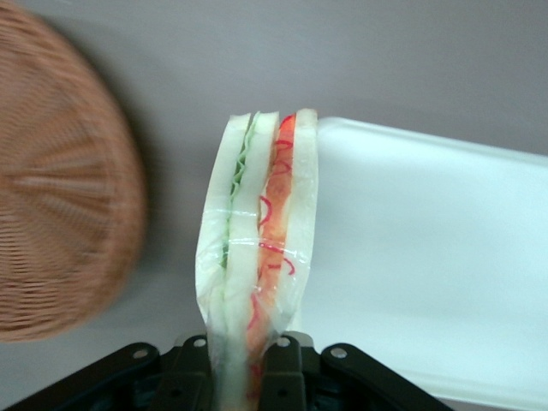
Operator: Point to the sandwich, then give the depth in centimetres.
Robot: <257, 257>, 12.6 centimetres
Operator: Length of the straight line joining the spot at <38, 267> and the spot at <528, 29>?
Robot: around 47.2 centimetres
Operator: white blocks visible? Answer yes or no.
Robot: no
Operator: Can you see the tray? Answer yes or no.
Robot: yes
Operator: Please verify whether the lens is less than 4.7 centimetres from the spot at <229, 374>. Answer yes or no.
Robot: no
Operator: Find the basket. Give the pixel, then the depth in centimetres.
Robot: <60, 205>, 30.1 centimetres
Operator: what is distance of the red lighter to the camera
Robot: no red lighter in view
